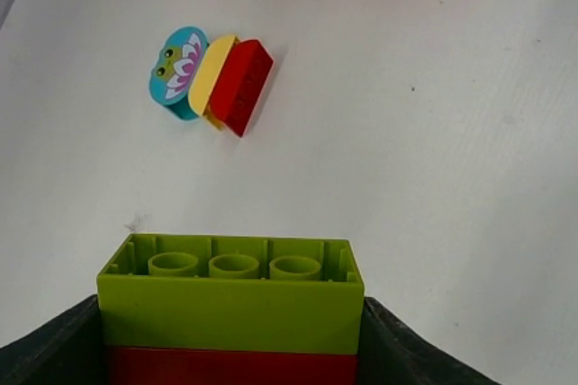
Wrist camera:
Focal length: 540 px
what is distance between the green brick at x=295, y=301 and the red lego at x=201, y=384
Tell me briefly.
approx 0.033 meters
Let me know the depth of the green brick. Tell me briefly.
Close to 0.125 meters.
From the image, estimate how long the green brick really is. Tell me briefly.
Around 0.062 meters, longest side.
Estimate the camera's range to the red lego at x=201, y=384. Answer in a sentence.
The depth is 0.135 meters.
